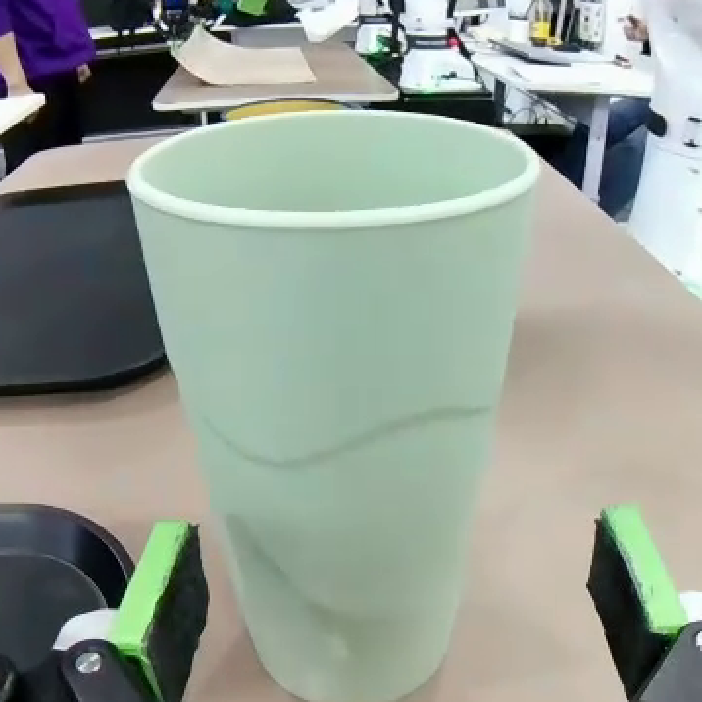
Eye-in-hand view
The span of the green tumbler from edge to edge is 7.0 cm.
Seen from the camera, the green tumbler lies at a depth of 12.5 cm.
